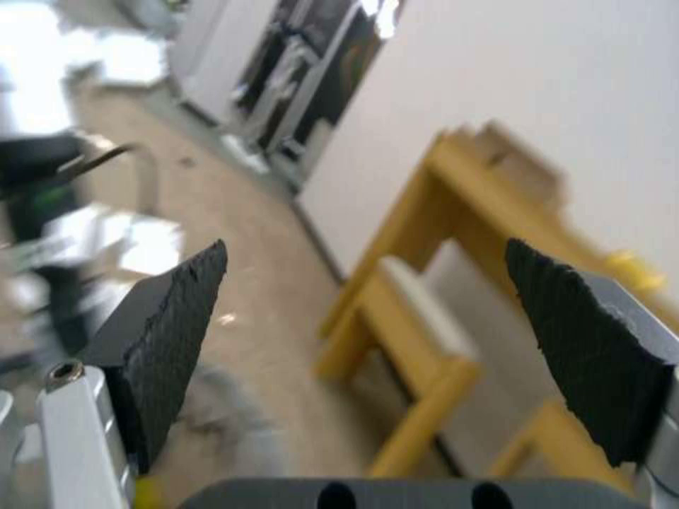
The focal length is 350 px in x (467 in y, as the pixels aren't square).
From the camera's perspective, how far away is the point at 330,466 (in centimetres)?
80.8

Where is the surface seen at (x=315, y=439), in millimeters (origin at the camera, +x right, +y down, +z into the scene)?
(-60, 335, 834)

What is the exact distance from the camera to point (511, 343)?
1.184 metres

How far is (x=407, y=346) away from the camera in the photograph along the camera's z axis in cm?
79.6

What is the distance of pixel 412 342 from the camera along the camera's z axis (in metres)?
0.788

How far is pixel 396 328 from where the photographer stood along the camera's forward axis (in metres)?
0.818

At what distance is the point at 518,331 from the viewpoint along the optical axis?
1175mm

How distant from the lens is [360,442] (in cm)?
94.0

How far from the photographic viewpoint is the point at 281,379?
2.975 ft

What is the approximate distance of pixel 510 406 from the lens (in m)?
1.162
